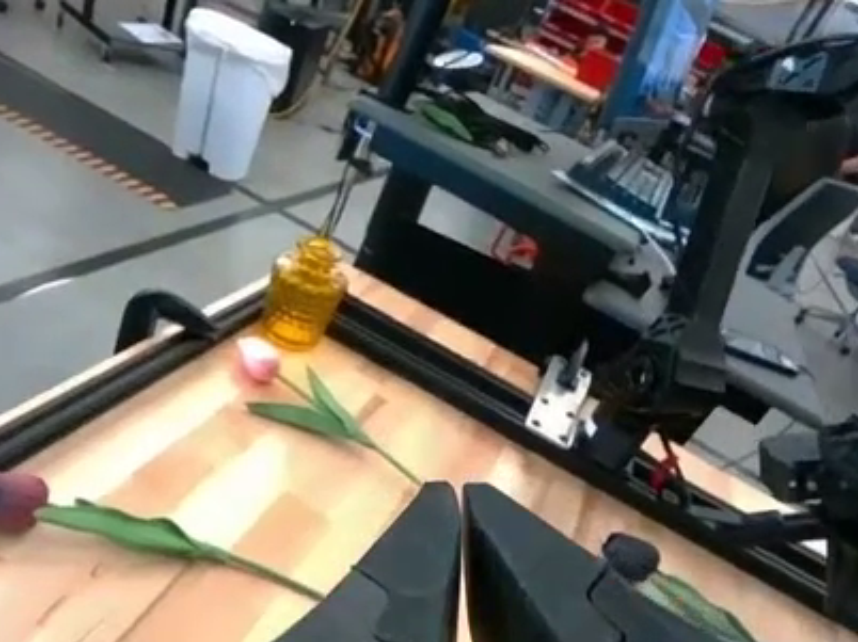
If the picture were rotated 90 degrees to the right, would the yellow vase near (x=304, y=295) sit above or below the dark maroon tulip near (x=1, y=498)?
below

For the dark maroon tulip near (x=1, y=498) to have a smaller x coordinate than the pink tulip near (x=257, y=350), which way must the x-axis increase across the image: left or right?
right

For the yellow vase near (x=304, y=295) and the dark maroon tulip near (x=1, y=498) to be equally far from the camera by moving only the yellow vase near (x=304, y=295), should the yellow vase near (x=304, y=295) go away from the camera or toward the camera?
toward the camera

With pixel rows counted downward from the top edge, which has the smaller row number, the yellow vase near (x=304, y=295) or the dark maroon tulip near (x=1, y=498)?
the yellow vase

Using the usual image convention with the origin at the top-left corner, which has a greater row index: the dark maroon tulip near (x=1, y=498) or the yellow vase near (x=304, y=295)?
the dark maroon tulip

If the yellow vase near (x=304, y=295) were tagged 'large' and the dark maroon tulip near (x=1, y=498) tagged 'small', would the tags be wrong?
no

